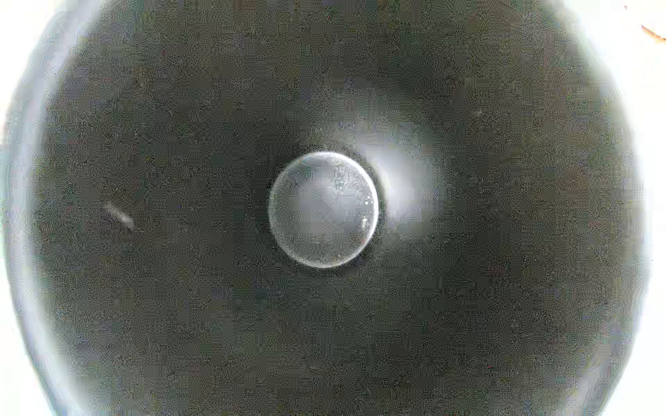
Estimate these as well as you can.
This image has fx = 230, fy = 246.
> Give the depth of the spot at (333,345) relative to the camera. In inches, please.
2.7in
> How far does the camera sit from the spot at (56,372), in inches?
1.5in
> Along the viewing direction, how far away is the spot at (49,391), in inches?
1.4in
